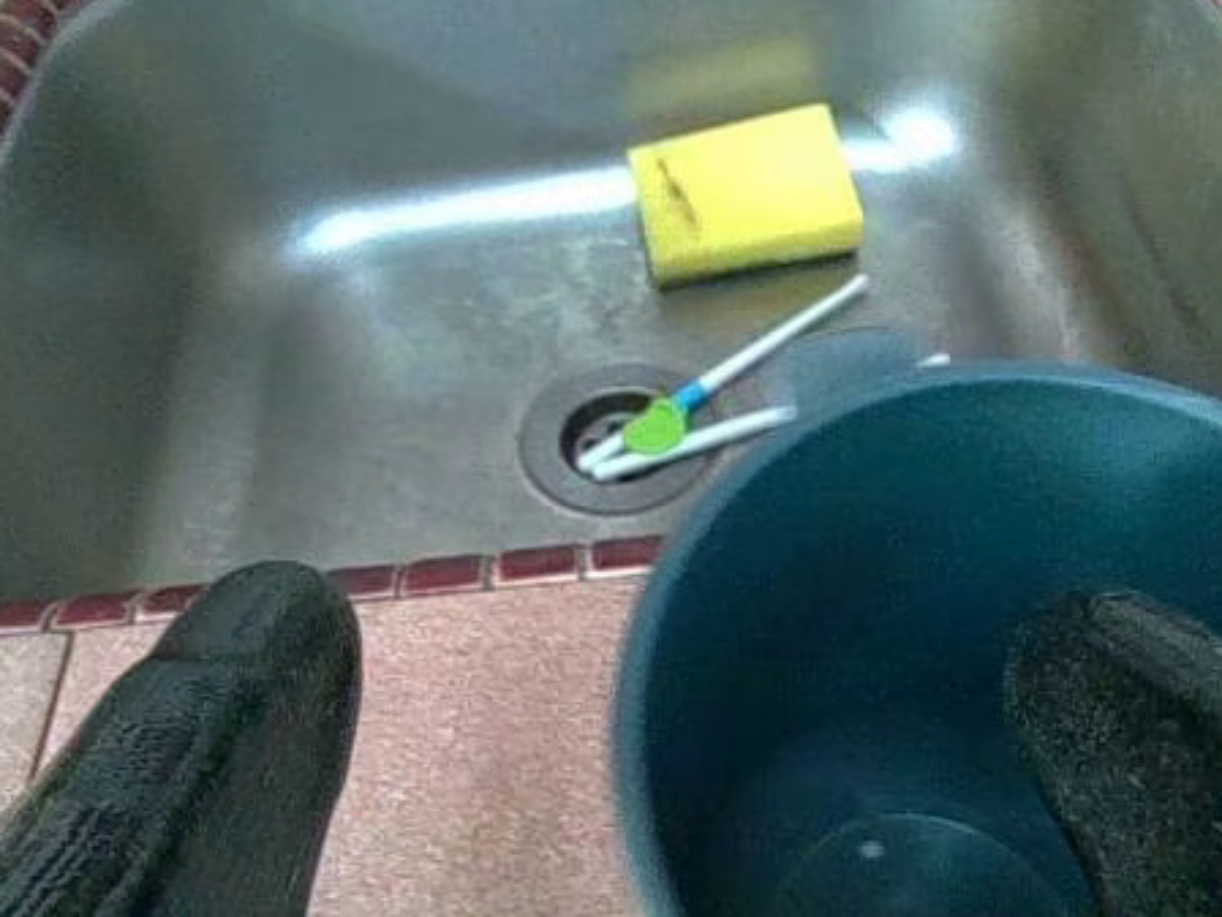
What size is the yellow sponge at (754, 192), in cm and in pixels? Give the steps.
Actual span ~ 9.4 cm
Edge pixels: (643, 215), (849, 174)
Span in pixels = sqrt((849 - 643)**2 + (215 - 174)**2) = 210 px
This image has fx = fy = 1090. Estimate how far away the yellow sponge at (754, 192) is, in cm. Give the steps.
Depth = focal length * actual span / span in pixels = 1090 * 9.4 / 210 = 48.8 cm
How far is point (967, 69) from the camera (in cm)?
46.5
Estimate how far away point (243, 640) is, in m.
0.083
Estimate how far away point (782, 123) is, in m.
0.496
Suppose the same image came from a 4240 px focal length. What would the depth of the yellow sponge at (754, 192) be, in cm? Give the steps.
Depth = focal length * actual span / span in pixels = 4240 * 9.4 / 210 = 189.8 cm
